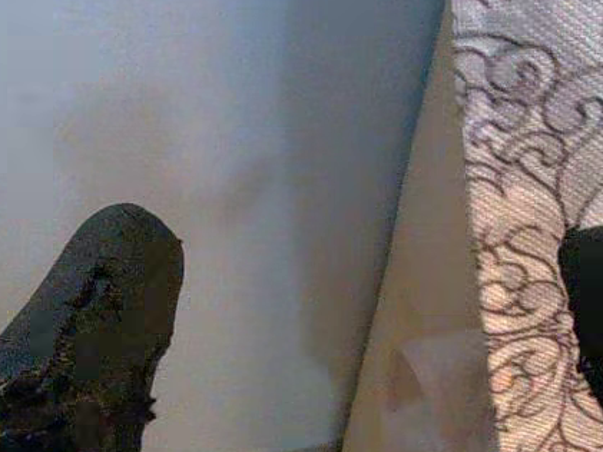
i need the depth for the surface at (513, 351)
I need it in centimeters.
19.4 cm
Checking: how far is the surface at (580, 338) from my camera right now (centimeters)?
9.5 cm
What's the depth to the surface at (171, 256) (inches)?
3.9 in
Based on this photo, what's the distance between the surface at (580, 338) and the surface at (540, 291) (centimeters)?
9.2 cm
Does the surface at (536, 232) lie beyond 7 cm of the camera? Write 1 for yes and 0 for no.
1
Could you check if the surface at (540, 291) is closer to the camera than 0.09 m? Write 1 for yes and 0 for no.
0
